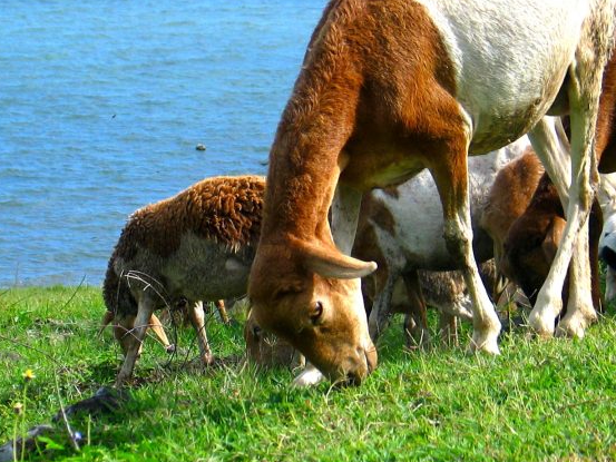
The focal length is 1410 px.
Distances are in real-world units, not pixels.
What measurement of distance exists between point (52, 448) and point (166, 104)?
98.1ft

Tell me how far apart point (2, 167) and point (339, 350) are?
83.7 feet

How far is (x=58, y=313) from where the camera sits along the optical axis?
13670 mm

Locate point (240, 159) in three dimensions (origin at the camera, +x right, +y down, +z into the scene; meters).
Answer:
(-1.46, -1.53, 30.26)

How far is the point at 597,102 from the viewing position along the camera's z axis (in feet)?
31.2

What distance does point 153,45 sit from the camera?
43069 mm

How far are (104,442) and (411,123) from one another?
92.9 inches

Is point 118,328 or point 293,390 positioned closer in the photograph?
point 293,390

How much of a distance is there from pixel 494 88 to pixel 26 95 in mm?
30968

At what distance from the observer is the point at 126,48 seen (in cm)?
4296

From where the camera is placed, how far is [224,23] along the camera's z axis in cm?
4535

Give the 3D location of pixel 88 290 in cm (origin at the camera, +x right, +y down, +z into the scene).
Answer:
(-268, 72, 1712)

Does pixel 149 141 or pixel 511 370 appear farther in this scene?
pixel 149 141

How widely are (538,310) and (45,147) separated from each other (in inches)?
1002

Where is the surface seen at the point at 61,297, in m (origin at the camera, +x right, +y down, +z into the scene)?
(-2.89, 0.79, 16.44)

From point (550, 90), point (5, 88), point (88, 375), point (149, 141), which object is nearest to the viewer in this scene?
point (550, 90)

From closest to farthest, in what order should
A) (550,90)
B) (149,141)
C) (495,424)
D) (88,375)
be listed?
(495,424) → (550,90) → (88,375) → (149,141)

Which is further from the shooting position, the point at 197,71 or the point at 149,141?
the point at 197,71

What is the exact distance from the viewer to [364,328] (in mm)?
7493

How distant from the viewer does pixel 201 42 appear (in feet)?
141

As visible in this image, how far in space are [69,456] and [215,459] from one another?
2.21 ft

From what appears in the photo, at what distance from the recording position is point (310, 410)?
23.5 ft

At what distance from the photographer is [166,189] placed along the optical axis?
28633 millimetres
